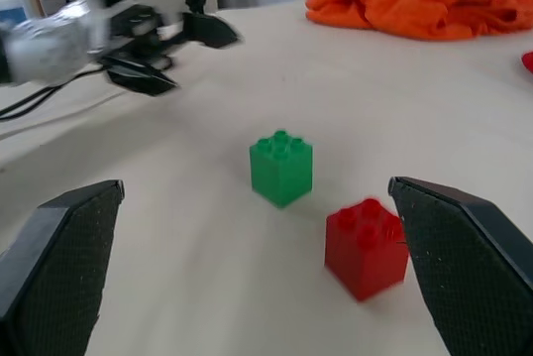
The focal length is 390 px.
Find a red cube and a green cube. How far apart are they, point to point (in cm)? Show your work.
Red cube: pixel (366, 245), depth ≈ 18.6 cm
Green cube: pixel (281, 156), depth ≈ 25.7 cm
Difference in the image plane ≈ 5.4 cm
Depth difference = 25.7 − 18.6 = 7.1 cm
Total distance = √(difference in the image plane² + depth difference²) = √(5.4² + 7.1²) = 8.9 cm
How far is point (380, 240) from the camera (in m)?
0.188
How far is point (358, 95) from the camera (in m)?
0.415
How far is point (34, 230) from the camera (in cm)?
7.0
